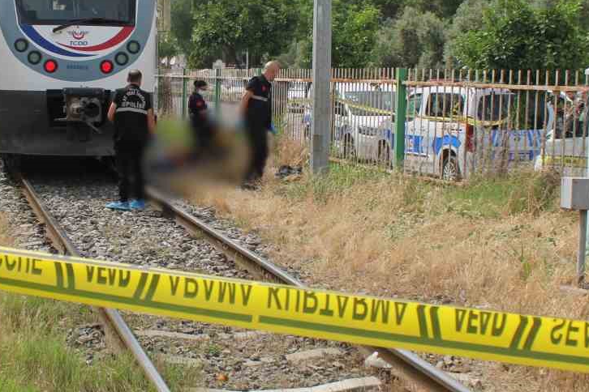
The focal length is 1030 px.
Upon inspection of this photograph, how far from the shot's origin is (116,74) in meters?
13.8

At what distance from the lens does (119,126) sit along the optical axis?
1225 cm

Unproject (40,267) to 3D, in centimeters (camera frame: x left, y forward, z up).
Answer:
(78, 312, -22)

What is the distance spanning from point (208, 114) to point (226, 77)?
398cm

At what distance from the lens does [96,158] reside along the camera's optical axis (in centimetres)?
1813

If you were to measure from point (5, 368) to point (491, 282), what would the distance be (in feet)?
13.4

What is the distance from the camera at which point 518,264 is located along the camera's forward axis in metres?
8.58

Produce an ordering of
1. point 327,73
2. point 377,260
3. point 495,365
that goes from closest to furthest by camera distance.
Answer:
point 495,365
point 377,260
point 327,73

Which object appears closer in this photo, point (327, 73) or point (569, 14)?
point (327, 73)

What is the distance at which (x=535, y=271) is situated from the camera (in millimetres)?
8337

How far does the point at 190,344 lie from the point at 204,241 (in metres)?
3.70

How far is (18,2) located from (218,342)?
324 inches

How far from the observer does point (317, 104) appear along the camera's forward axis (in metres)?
13.8

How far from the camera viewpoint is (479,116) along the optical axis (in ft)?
43.6

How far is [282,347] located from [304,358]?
0.84 ft

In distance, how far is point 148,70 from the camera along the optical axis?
1423cm

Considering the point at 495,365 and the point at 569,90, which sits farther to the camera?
the point at 569,90

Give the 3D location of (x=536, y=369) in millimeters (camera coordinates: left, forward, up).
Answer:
(-1346, 6012, -971)

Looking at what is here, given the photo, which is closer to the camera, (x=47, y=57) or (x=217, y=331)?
(x=217, y=331)

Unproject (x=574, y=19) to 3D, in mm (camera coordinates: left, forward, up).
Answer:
(-6329, 23949, 4032)

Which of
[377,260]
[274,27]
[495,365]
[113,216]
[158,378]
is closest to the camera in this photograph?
[158,378]

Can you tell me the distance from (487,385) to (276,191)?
769 centimetres

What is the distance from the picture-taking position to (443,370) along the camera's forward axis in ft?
20.0
